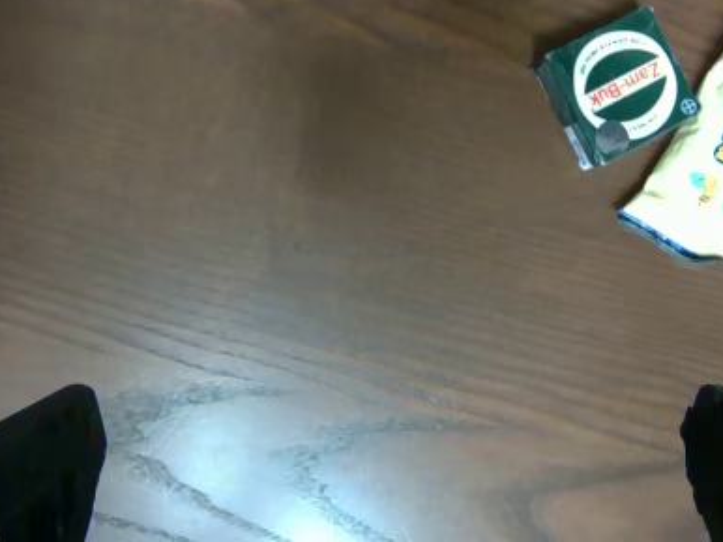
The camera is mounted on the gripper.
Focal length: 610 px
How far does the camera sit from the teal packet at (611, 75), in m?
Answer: approximately 0.304 meters
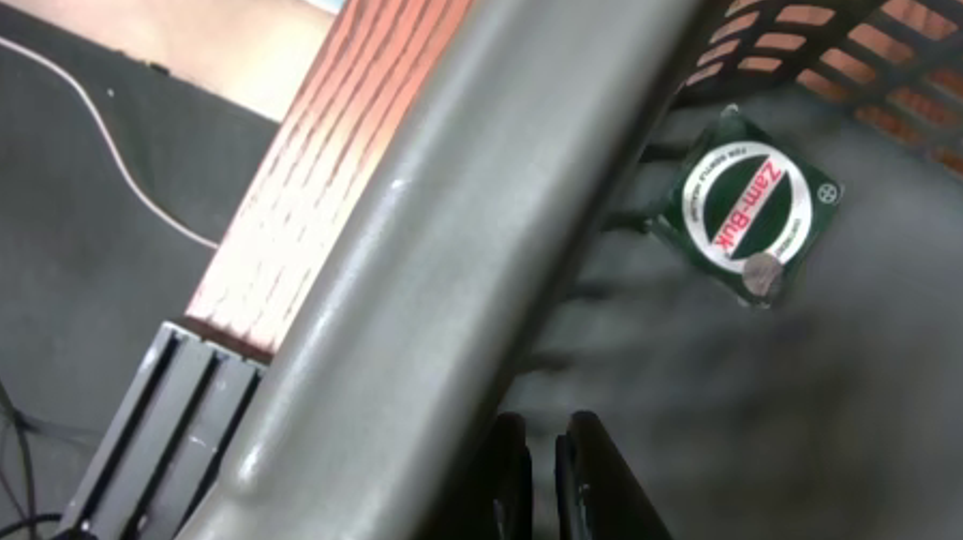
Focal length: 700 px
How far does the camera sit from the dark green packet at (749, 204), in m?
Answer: approximately 0.308 meters
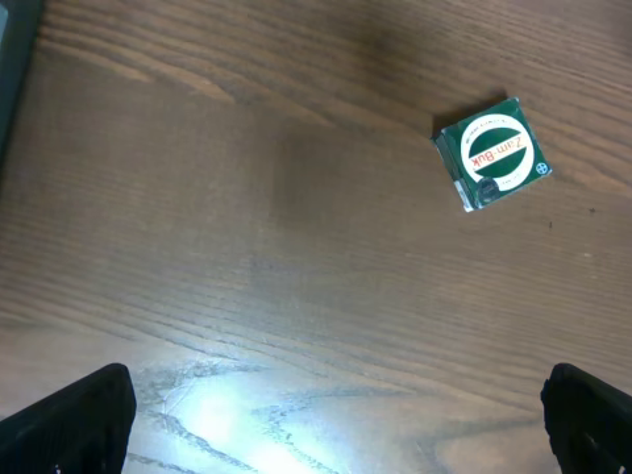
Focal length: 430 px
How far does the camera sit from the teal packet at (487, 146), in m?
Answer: approximately 0.306 meters
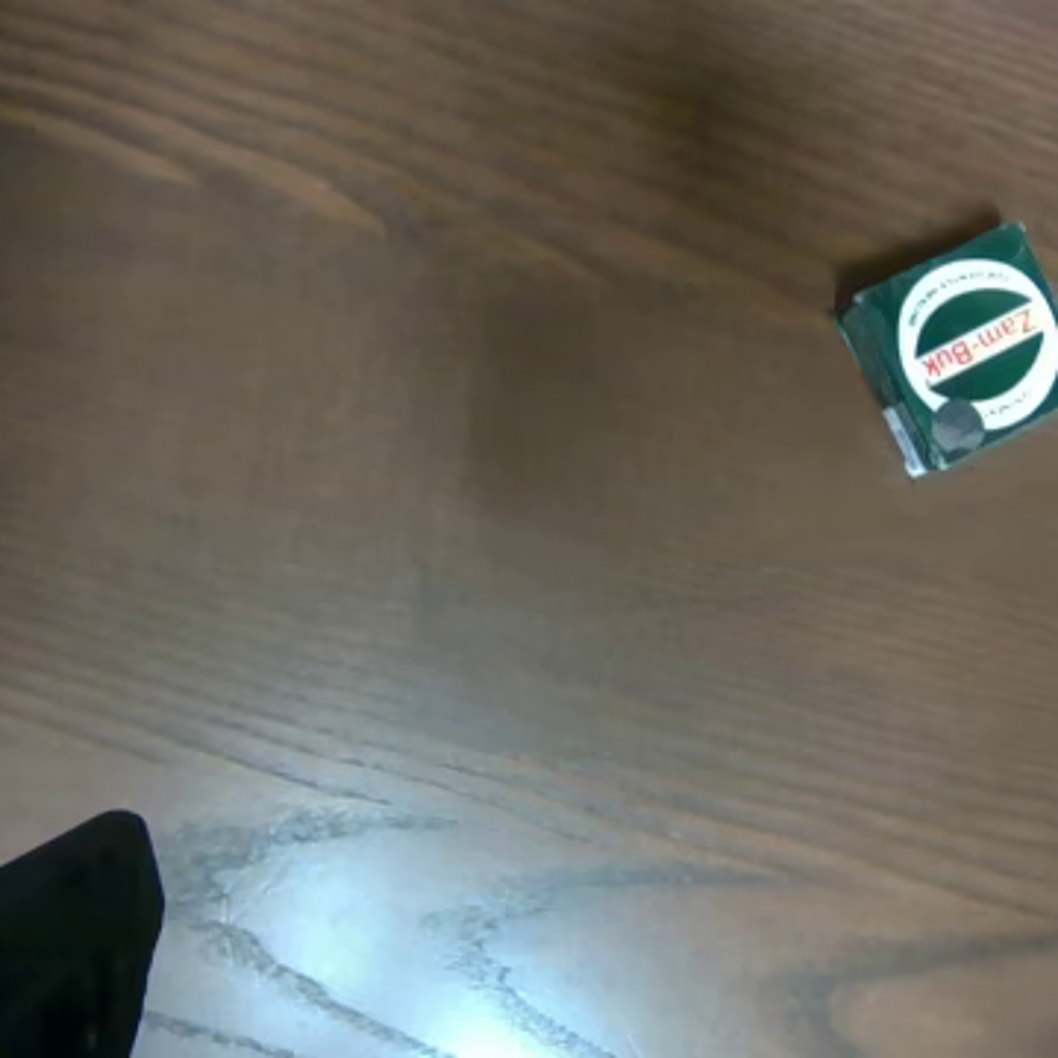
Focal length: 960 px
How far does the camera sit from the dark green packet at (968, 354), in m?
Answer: approximately 0.302 meters
